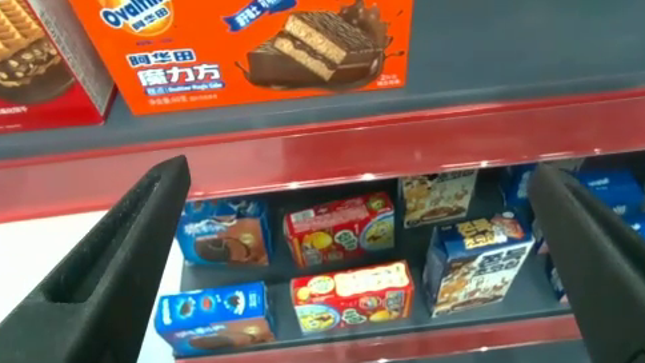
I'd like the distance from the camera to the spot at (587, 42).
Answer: 0.301 meters.
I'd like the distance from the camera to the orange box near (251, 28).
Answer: 0.238 meters.
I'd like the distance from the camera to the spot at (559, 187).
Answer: 0.107 meters.
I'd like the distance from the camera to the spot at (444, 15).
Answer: 0.329 meters.
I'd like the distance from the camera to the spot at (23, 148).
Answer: 0.273 meters.
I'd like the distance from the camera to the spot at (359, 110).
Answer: 0.271 meters.
